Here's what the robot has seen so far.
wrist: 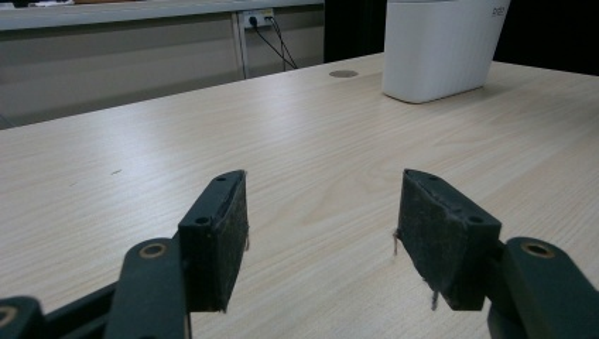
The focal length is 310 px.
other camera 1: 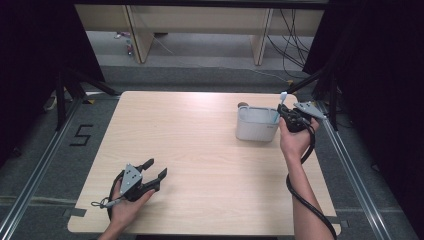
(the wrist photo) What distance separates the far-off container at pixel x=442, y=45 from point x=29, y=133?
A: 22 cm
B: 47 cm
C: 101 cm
B
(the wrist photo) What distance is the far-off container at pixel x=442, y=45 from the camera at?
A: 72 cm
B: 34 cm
B
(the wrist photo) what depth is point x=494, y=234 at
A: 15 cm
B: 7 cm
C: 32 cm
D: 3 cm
B
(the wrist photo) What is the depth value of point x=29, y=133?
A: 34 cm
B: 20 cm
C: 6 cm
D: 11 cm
A
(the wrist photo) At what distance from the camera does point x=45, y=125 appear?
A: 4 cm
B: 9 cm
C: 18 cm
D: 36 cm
D
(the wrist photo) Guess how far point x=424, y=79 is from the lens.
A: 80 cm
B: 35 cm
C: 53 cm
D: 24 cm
B
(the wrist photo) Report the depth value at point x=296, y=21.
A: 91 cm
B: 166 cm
B
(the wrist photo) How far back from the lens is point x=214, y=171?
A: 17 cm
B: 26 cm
B
